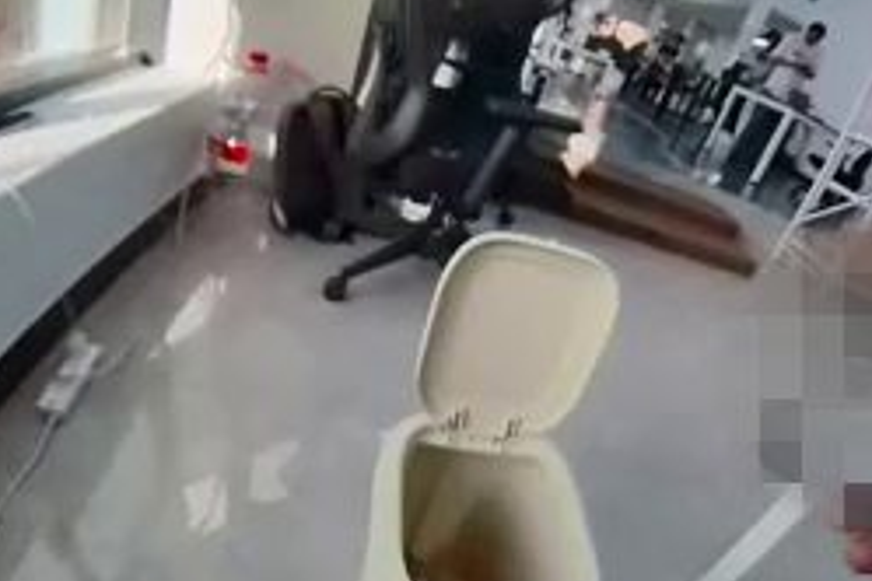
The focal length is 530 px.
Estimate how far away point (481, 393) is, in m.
0.58
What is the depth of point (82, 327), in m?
1.00
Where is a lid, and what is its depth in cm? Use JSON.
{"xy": [527, 309], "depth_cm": 53.7}
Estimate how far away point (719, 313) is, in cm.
217.2
